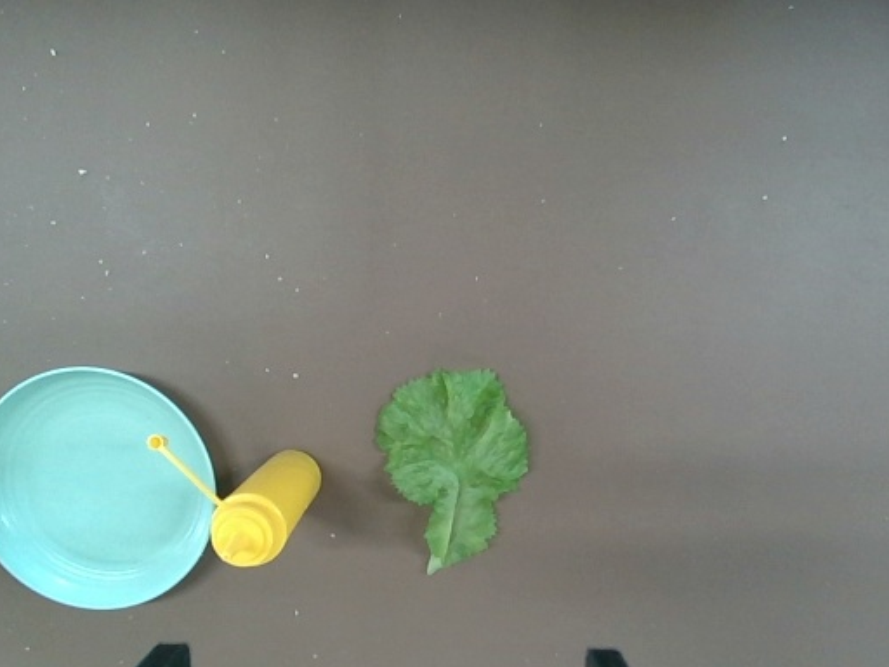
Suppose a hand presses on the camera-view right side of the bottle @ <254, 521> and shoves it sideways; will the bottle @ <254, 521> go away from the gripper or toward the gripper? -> away from the gripper
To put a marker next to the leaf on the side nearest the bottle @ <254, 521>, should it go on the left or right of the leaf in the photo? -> left
